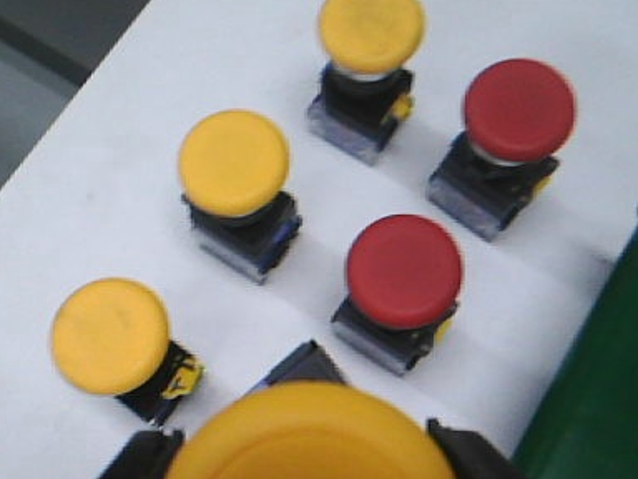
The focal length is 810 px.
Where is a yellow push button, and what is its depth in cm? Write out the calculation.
Location: (371, 22)
Edges: (319, 25), (422, 25)
Apparent size = 422 - 319 = 103 px
True size ≈ 3.6 cm
Depth = focal length · true size / apparent size = 810 · 3.6 / 103 = 28.3 cm
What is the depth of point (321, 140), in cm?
35.8
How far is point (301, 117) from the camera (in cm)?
36.2
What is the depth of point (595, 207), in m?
0.34
